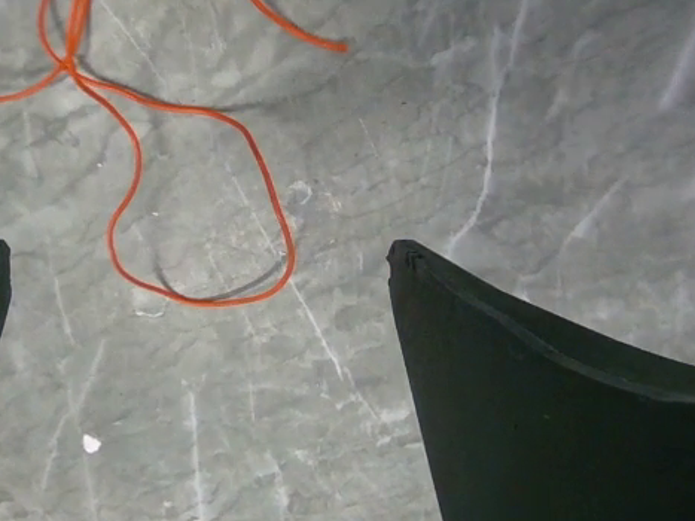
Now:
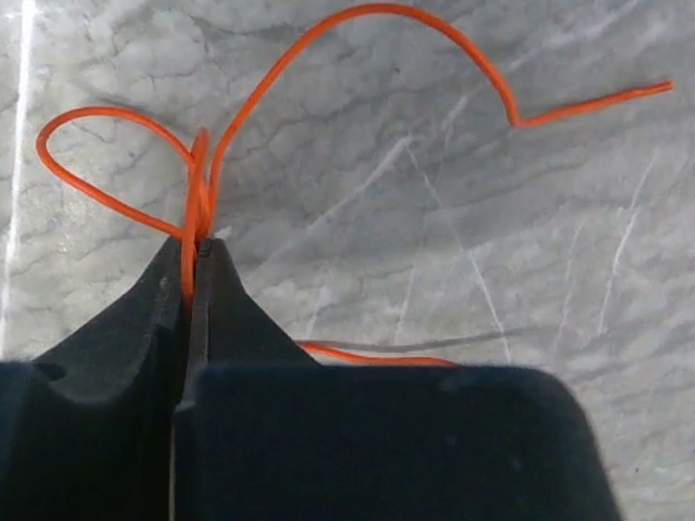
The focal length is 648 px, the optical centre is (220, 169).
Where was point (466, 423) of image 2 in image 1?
on the gripper
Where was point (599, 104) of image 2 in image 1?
out of view
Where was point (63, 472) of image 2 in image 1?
on the gripper
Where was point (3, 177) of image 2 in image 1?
out of view
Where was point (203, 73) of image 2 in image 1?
out of view
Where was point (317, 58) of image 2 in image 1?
out of view
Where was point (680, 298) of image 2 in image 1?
[270, 5]
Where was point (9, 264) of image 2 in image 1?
out of view
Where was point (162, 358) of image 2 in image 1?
on the gripper
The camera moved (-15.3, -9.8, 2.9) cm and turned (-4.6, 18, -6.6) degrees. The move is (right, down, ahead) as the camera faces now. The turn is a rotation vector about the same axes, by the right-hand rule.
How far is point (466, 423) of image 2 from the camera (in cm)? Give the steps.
Same point in image 1: it moves with the camera, so can't triangulate
Depth by eye: about 3.1 cm
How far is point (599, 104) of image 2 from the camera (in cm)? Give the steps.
Same point in image 1: out of view, so can't triangulate
Depth by eye: about 13.8 cm
